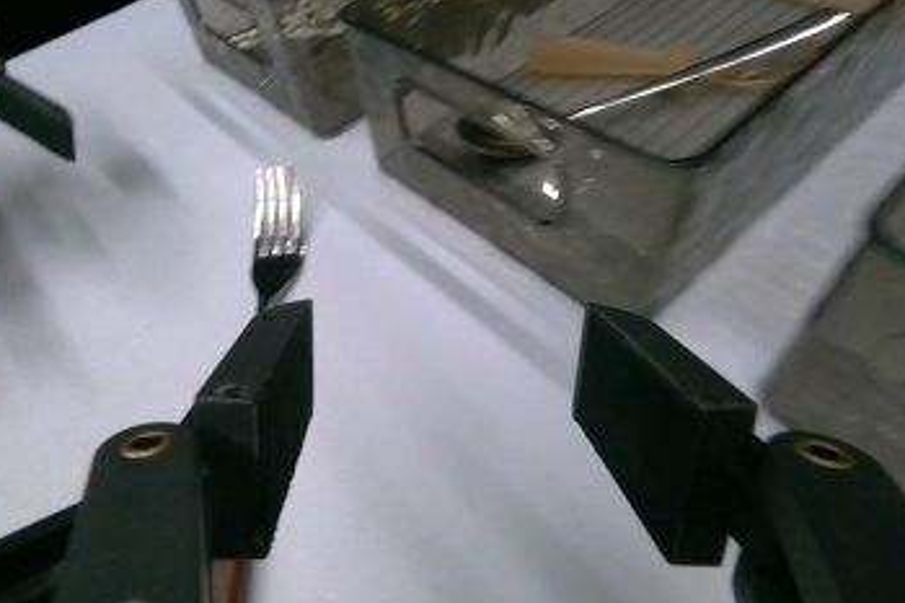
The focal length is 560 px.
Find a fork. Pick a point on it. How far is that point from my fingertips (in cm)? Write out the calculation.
Where the fingertips would meet: at (434, 332), depth: about 11.2 cm
Fork: at (277, 216), depth: about 27.0 cm
Ahead = object depth - fingertip depth = 27.0 - 11.2 = 15.8 cm
Right of the fingertips: about -6.3 cm
Down from the fingertips: about -4.7 cm
Straight-line distance = sqrt(ahead^2 + right^2 + down^2) = sqrt(15.8^2 + (-6.3)^2 + (-4.7)^2) = 17.6 cm
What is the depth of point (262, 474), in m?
0.072
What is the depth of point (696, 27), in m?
0.306
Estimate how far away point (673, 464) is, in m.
0.075
